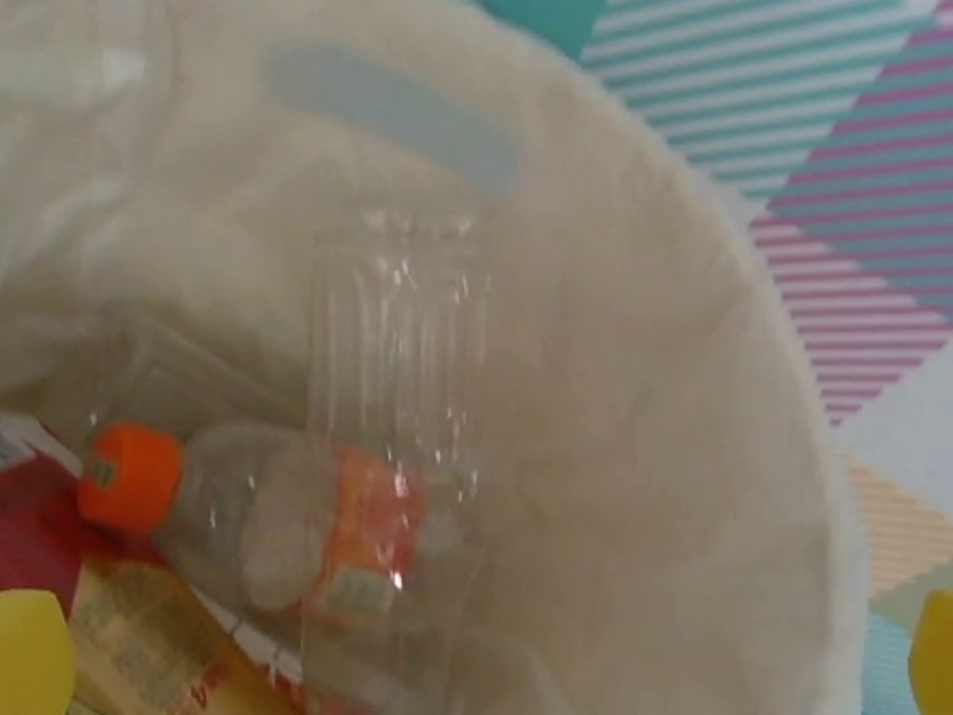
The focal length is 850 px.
Operator: In which horizontal direction in the image must the bag-lined bin at pixel (711, 509) be moved to line up with the gripper?
Robot: Left
Operator: Moving the bag-lined bin at pixel (711, 509) horizontally to reach the orange-capped bottle at pixel (247, 518): right or left?
Robot: Left
Operator: Hey, if I nudge the gripper 5.1 centimeters forward, are the fingertips going to end up short of the bag-lined bin at pixel (711, 509)?
Robot: Yes
